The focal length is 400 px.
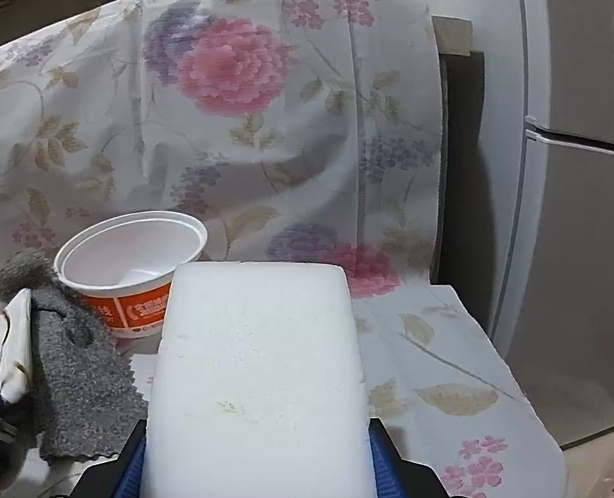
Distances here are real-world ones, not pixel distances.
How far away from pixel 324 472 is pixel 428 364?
203mm

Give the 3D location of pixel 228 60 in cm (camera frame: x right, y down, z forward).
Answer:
(-7.1, -19.3, 36.6)

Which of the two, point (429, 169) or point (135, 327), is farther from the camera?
point (429, 169)

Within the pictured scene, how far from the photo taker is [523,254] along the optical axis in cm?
44.5

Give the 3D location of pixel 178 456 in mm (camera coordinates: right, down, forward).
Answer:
(-33, 54, 90)

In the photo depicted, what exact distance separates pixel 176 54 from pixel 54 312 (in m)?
0.276

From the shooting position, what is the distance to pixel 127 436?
0.218m

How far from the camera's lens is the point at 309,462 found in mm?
93

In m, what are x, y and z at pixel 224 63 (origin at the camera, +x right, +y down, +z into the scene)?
(-0.075, -0.190, 0.366)

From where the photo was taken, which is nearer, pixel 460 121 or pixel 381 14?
pixel 381 14

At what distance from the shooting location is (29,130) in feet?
1.119

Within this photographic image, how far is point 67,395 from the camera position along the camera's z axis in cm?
22.0

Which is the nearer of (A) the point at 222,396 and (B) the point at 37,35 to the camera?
(A) the point at 222,396

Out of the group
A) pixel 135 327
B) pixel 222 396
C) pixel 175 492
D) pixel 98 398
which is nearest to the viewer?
pixel 175 492

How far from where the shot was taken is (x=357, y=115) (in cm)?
37.4

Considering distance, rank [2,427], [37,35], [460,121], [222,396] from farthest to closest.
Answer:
1. [460,121]
2. [37,35]
3. [2,427]
4. [222,396]

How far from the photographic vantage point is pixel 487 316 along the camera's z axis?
0.534 metres

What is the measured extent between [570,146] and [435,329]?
0.271 meters

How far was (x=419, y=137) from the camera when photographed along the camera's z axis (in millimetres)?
379

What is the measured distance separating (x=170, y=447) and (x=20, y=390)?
16.5cm

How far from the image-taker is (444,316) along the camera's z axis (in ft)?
1.089

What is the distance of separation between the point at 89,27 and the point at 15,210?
0.223m

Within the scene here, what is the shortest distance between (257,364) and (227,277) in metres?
0.041
